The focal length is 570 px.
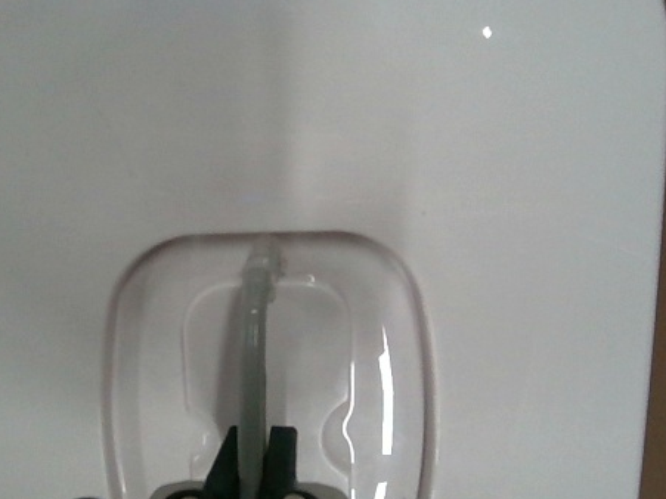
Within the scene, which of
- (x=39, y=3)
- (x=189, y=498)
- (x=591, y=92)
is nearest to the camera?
(x=189, y=498)

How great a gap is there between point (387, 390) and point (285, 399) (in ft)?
0.104

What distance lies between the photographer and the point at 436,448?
0.590 feet

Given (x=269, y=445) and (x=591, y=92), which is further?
(x=591, y=92)

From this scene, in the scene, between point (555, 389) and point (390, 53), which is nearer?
point (390, 53)

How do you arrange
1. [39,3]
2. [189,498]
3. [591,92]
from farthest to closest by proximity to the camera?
[591,92] → [39,3] → [189,498]

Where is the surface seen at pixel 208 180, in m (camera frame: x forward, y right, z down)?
(0.164, -0.036, -0.020)

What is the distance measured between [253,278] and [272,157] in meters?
0.036

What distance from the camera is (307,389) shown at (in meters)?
0.174

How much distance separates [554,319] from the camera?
0.587 feet

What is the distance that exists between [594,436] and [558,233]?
0.068 m

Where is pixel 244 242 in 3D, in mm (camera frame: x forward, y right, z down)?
(169, -27, -2)

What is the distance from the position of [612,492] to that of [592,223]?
0.091 meters

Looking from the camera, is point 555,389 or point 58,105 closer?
point 58,105

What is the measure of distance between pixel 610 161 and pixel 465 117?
1.86 inches

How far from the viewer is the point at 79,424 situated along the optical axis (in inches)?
6.68

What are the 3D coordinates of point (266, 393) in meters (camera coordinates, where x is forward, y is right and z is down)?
(0.164, -0.020, 0.042)

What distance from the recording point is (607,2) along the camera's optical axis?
169 mm

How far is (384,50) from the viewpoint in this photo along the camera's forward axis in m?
0.160

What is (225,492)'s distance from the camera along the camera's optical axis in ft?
0.409

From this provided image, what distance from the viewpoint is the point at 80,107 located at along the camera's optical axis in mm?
157

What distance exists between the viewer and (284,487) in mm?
126
